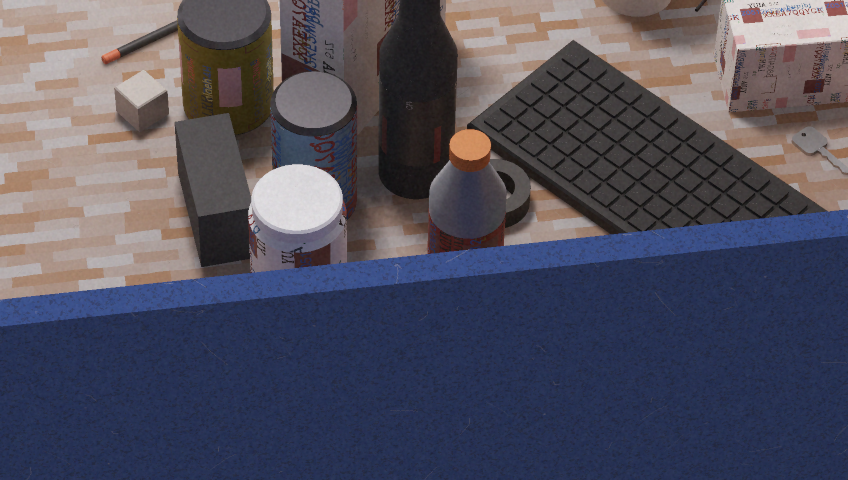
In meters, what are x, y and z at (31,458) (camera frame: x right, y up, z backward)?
(-0.242, -0.135, -1.835)

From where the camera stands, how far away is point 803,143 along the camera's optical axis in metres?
2.407

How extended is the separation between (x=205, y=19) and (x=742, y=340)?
652 millimetres

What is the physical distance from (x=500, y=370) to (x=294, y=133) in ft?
1.536

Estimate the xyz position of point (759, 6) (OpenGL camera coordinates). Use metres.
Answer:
(0.271, 0.188, -2.403)

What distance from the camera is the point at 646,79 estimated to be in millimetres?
2453

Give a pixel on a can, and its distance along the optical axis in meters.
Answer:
(226, 60), 2.332 meters

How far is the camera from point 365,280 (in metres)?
1.758

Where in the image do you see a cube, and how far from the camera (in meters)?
(141, 100), 2.388 meters

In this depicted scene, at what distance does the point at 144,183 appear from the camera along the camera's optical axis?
7.784ft

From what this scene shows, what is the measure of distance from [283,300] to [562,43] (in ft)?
2.551

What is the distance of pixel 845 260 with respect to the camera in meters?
1.805

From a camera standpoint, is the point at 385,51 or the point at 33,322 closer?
the point at 33,322

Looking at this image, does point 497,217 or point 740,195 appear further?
point 740,195

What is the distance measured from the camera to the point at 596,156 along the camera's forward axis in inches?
93.57

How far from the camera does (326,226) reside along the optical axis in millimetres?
2199

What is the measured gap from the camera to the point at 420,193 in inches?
92.99

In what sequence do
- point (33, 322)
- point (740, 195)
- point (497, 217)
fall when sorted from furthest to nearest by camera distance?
1. point (740, 195)
2. point (497, 217)
3. point (33, 322)

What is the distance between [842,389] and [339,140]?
1.692 feet
